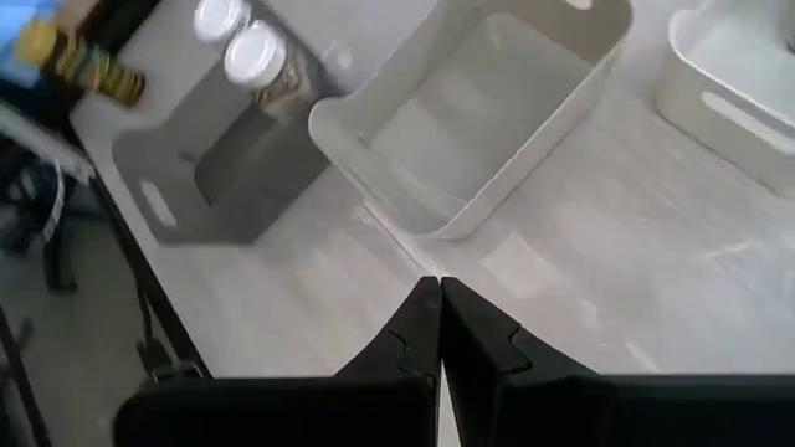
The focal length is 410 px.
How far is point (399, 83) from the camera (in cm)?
33.7
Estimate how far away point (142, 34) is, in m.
0.523
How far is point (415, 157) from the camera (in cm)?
34.8
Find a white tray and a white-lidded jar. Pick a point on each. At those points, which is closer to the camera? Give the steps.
White tray: pixel (485, 87), depth ≈ 33.8 cm
White-lidded jar: pixel (266, 63), depth ≈ 28.4 cm
Comparison: 28.4 < 33.8
Answer: white-lidded jar
